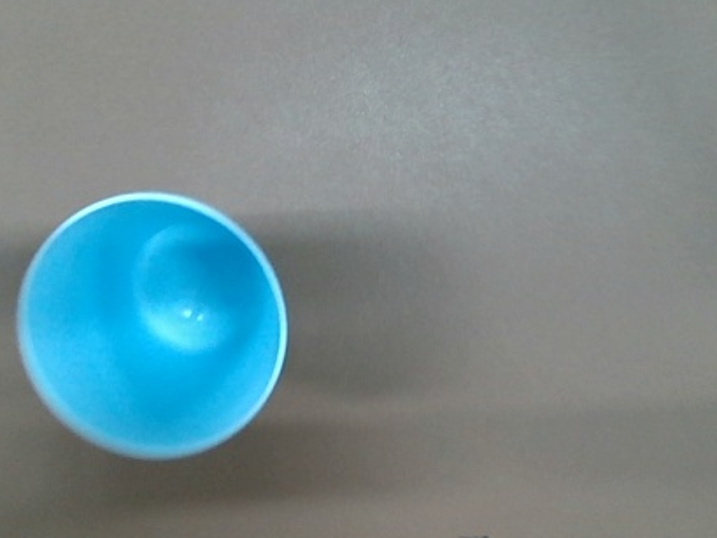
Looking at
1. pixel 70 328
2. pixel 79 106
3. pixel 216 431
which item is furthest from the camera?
pixel 79 106

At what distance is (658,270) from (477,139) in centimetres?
9.0

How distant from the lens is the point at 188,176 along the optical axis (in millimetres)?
265

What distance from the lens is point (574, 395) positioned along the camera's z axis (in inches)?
11.19

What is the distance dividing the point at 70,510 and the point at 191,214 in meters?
0.139

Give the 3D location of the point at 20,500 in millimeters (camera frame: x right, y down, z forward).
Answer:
(-143, 98, 271)

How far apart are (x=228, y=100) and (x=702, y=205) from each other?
0.190 metres

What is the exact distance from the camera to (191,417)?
0.227 m

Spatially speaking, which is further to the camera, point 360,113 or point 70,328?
point 360,113

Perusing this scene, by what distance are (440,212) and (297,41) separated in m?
0.086

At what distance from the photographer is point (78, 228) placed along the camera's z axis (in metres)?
0.203

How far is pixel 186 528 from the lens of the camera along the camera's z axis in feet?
0.913

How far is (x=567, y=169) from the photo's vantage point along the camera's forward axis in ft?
0.900

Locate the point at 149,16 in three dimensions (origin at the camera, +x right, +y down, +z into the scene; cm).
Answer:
(-8.0, -9.6, 25.7)

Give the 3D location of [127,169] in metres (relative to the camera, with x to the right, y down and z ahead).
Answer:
(-0.091, -0.039, 0.263)

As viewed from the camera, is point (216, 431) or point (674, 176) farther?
point (674, 176)

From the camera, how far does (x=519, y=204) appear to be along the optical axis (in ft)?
0.900

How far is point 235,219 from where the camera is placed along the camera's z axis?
0.268 metres

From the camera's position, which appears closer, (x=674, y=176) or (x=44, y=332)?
(x=44, y=332)

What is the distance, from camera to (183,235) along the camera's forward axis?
0.269m

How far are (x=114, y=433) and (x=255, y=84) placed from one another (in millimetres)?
140

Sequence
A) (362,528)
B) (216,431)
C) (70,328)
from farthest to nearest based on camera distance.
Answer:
1. (362,528)
2. (70,328)
3. (216,431)
